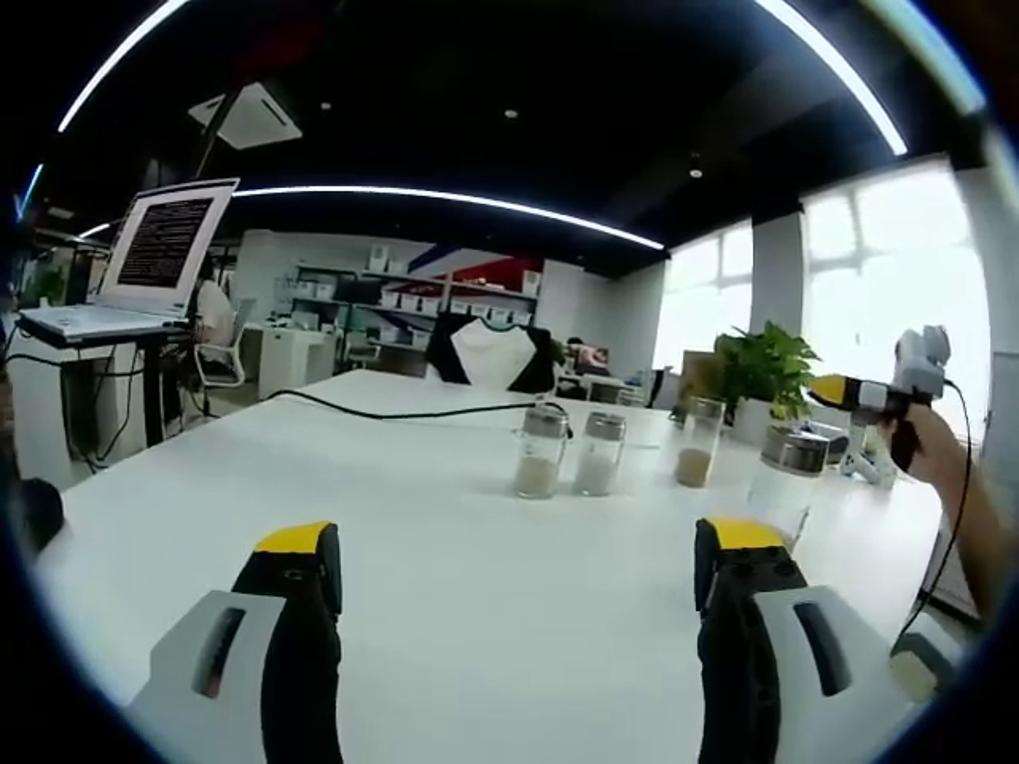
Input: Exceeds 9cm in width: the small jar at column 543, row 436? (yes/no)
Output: no
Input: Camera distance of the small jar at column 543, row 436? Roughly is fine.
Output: roughly 32cm
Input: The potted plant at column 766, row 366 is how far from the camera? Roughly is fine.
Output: roughly 77cm
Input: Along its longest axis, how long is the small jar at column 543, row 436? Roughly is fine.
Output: roughly 9cm
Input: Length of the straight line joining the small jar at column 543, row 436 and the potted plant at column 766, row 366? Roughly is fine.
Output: roughly 83cm
